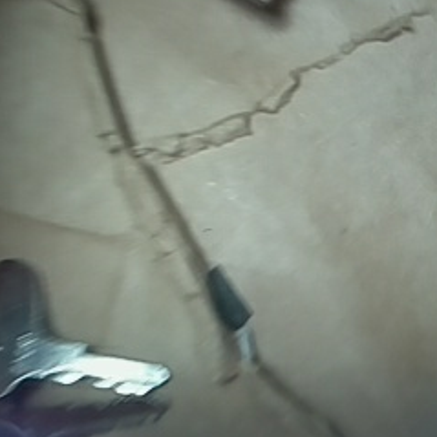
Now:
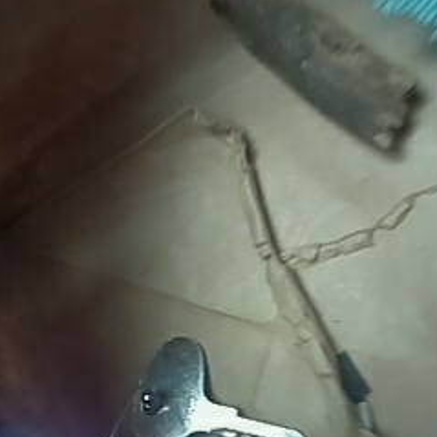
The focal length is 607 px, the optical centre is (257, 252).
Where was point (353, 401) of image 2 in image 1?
[230, 327]
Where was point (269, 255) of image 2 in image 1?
[118, 148]
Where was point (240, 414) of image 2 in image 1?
[89, 350]
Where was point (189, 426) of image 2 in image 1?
[22, 371]
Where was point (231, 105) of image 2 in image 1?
out of view
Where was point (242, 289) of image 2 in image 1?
[86, 195]
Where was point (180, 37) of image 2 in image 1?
out of view
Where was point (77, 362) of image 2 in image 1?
out of view
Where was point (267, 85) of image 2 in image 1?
out of view
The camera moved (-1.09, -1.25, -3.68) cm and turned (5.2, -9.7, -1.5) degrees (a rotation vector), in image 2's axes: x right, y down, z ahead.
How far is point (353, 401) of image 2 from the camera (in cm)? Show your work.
In image 1: (230, 327)
Lens distortion: small
With the camera's turn undone = (230, 327) rotated by (-5.2, 9.7, 1.5) degrees = (331, 385)
Parallax in x = 331 − 353 = -22 px
Pixels from centre = 331 − 257 = 74 px
Depth = (focal length × move right − pixels from centre × move ahead) / parallax = (607 × (-1.09) − 74 × (-3.68)) / (-22) = (-661.63 − (-272.32)) / (-22) = -389.31 / (-22) = 17.7 cm
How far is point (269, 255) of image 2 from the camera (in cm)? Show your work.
In image 1: (118, 148)
Lens distortion: small
With the camera's turn undone = (118, 148) rotated by (-5.2, 9.7, 1.5) degrees = (226, 204)
Parallax in y = 204 − 255 = -51 px
Pixels from centre = 204 − 252 = -48 px
Depth = (focal length × move down − pixels from centre × move ahead) / parallax = (607 × (-1.25) − (-48) × (-3.68)) / (-51) = (-758.75 − 176.64) / (-51) = -935.39 / (-51) = 18.3 cm
